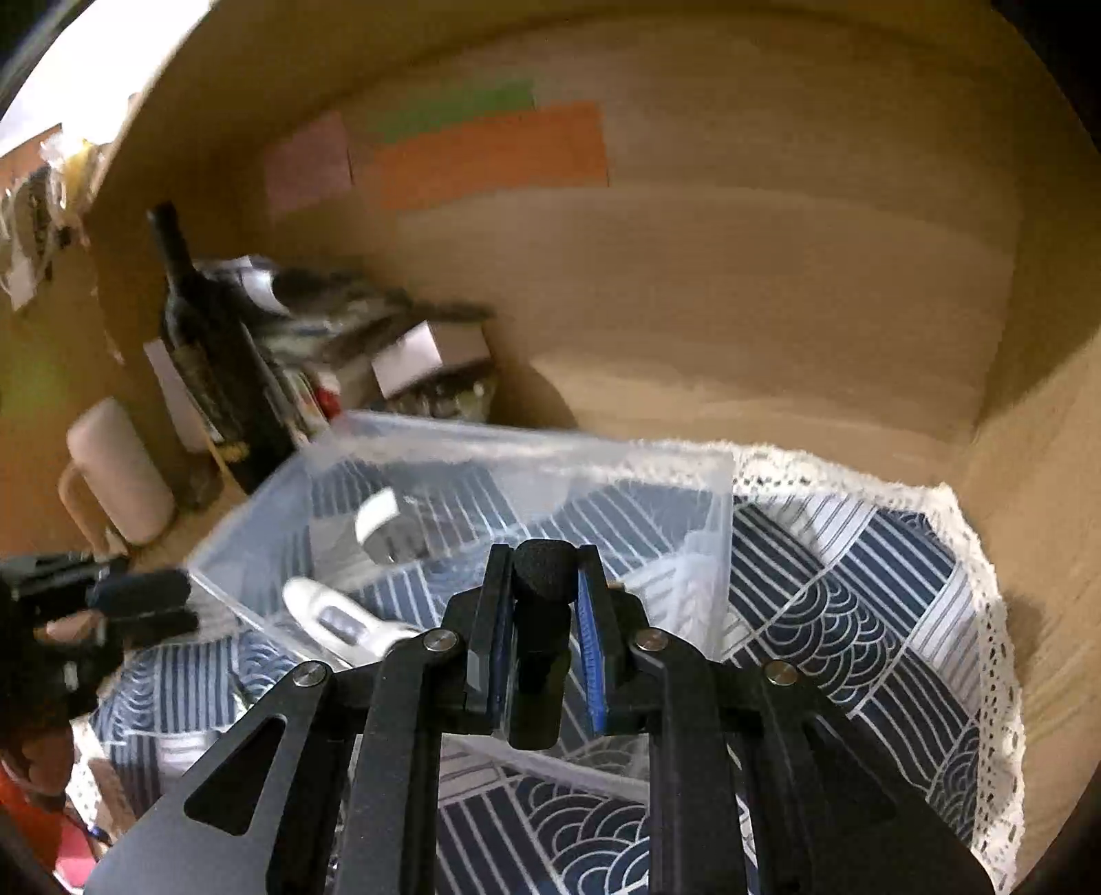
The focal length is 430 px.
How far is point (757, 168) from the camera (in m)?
0.19
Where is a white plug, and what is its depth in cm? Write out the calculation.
Pixel: (377, 513)
Endpoints: (371, 495), (402, 562)
Size in pixels = sqrt((402 - 371)**2 + (562 - 495)**2) = 74 px
Physical size ~ 4.6 cm
Depth = focal length * physical size / size in pixels = 430 * 4.6 / 74 = 26.7 cm
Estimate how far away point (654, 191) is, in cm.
23.4
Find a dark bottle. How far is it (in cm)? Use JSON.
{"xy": [207, 345], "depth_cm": 25.7}
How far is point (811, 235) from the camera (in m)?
0.20
